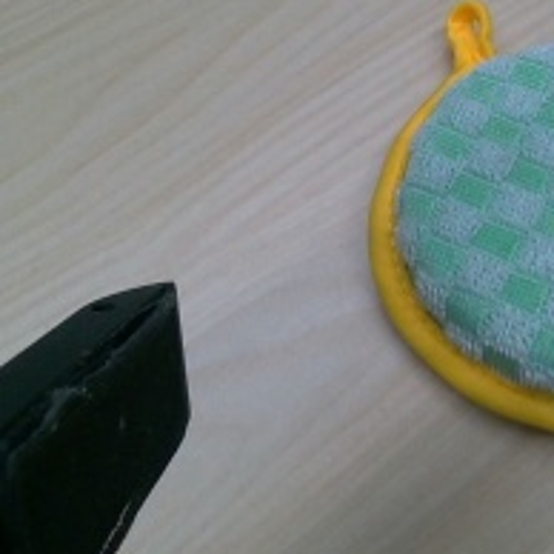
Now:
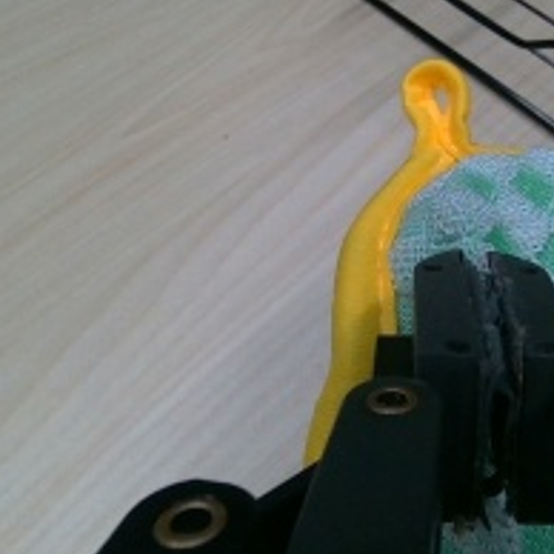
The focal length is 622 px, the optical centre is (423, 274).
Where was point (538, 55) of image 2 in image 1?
out of view
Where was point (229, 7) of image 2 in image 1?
out of view
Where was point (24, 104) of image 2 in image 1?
out of view
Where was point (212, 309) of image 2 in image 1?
[380, 18]
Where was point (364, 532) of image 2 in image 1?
on the gripper
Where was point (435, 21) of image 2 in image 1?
out of view
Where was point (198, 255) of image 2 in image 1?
out of view
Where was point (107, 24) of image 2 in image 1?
out of view
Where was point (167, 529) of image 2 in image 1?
on the gripper
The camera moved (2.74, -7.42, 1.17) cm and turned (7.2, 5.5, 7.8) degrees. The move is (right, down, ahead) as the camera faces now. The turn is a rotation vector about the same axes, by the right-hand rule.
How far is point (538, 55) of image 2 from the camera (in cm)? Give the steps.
In image 1: out of view, so can't triangulate
Estimated depth ≈ 28.8 cm
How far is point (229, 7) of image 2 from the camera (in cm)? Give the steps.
In image 1: out of view, so can't triangulate
Estimated depth ≈ 30.4 cm
